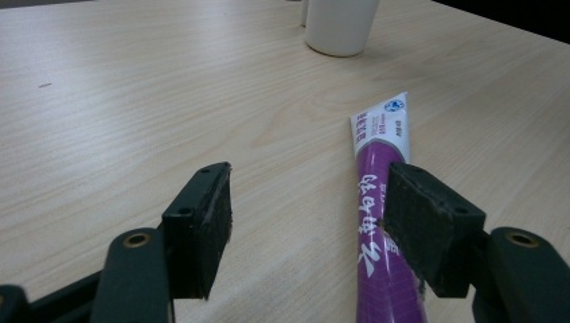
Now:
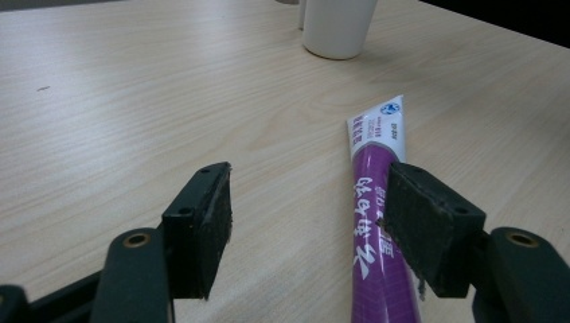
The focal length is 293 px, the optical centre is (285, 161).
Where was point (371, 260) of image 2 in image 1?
[376, 258]
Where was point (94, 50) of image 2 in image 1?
[96, 47]
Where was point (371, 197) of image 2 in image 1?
[376, 194]
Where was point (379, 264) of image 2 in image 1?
[385, 262]
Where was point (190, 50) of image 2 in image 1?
[192, 47]
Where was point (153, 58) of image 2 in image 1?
[155, 55]
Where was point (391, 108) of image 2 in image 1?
[395, 105]
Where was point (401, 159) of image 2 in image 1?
[405, 156]
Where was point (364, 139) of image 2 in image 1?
[369, 136]
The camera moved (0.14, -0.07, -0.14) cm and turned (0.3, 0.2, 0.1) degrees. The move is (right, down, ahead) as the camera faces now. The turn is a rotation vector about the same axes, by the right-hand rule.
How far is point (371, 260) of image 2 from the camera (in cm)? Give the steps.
Same point in image 1: (376, 258)
Lens distortion: small
With the camera's turn undone = (376, 258) rotated by (-0.3, -0.2, -0.1) degrees = (375, 259)
Shift in x = 375 − 371 = 4 px, too small to triangulate
Depth by eye ≈ 11.6 cm
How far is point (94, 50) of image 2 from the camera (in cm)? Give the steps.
Same point in image 1: (96, 47)
Lens distortion: small
With the camera's turn undone = (96, 47) rotated by (-0.3, -0.2, -0.1) degrees = (95, 49)
Shift in x = 95 − 94 = 1 px, too small to triangulate
Depth by eye ≈ 28.0 cm
